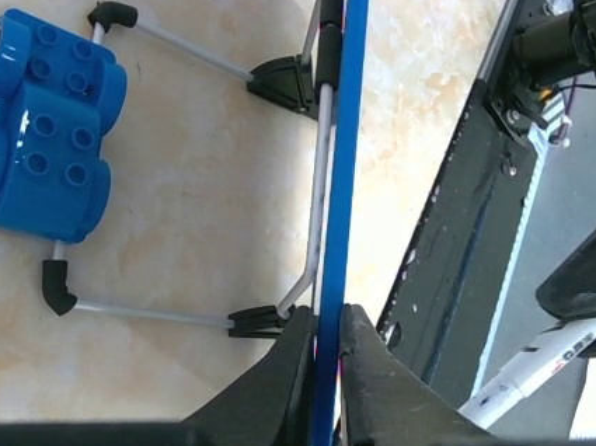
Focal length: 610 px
Operator: In this image, how far are the gripper's fingertips from the blue plastic toy brick? In centimeters, please.
Robot: My estimate: 15.1 centimetres.
